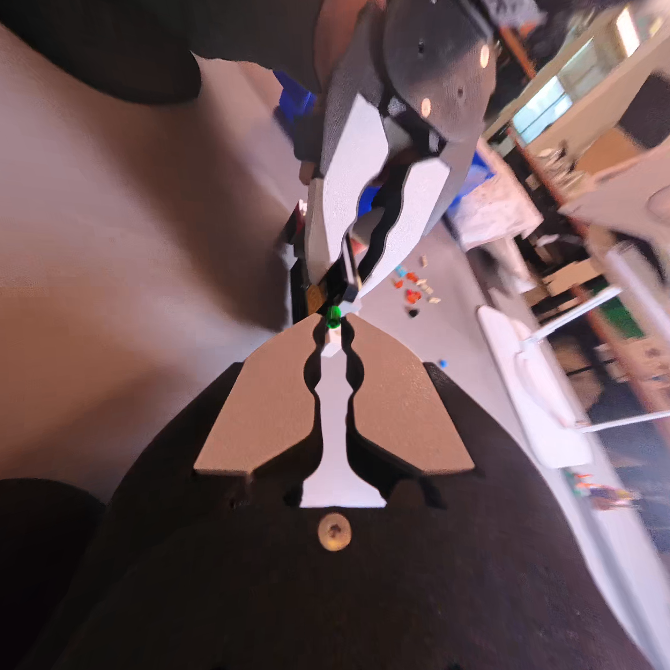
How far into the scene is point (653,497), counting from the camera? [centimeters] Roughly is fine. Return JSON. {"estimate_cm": 117}
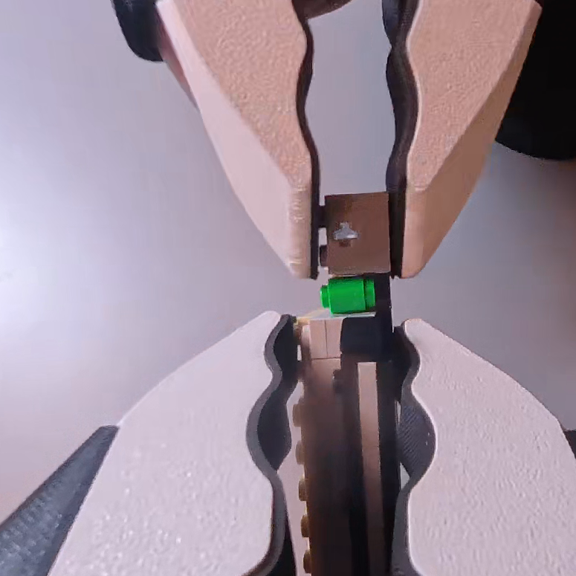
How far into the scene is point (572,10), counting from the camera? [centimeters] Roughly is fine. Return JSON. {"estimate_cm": 23}
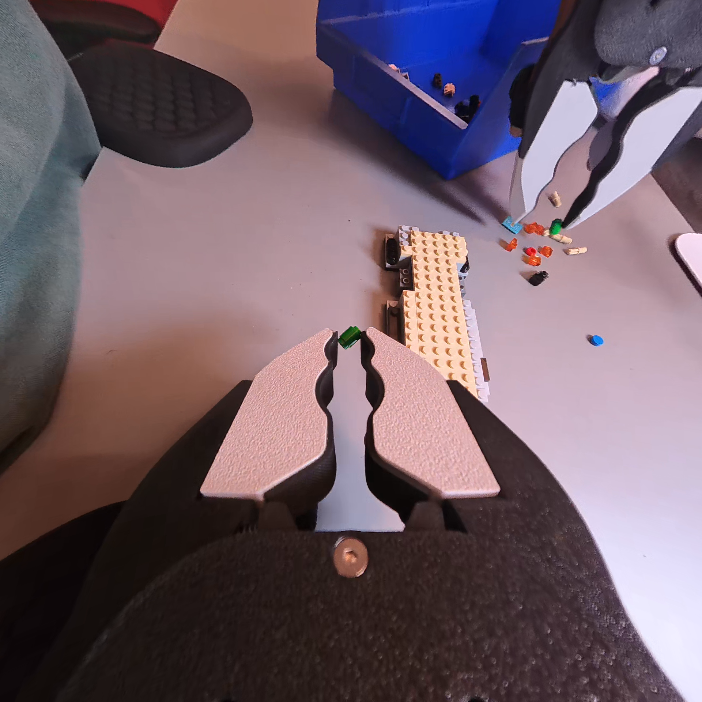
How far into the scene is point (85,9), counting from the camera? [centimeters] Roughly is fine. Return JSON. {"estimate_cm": 47}
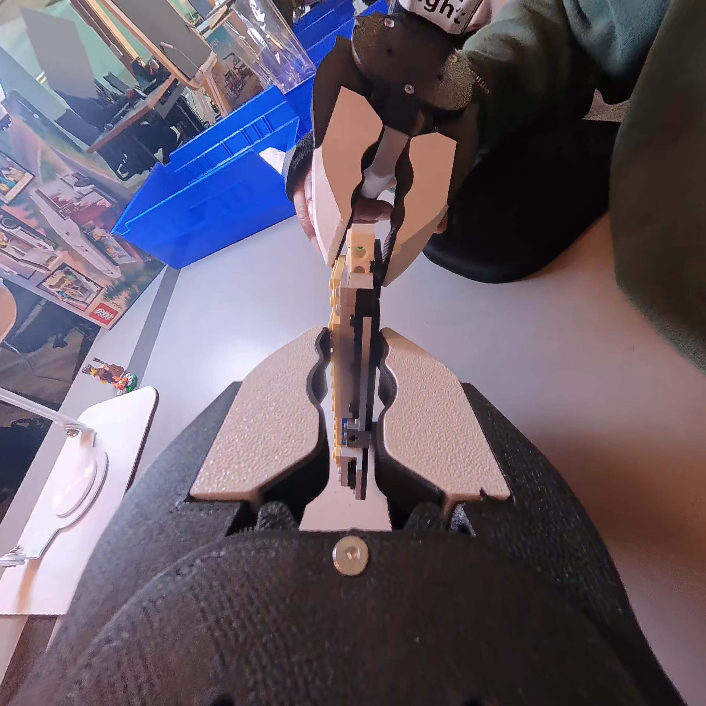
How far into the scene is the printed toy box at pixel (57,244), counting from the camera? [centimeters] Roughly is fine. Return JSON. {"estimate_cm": 46}
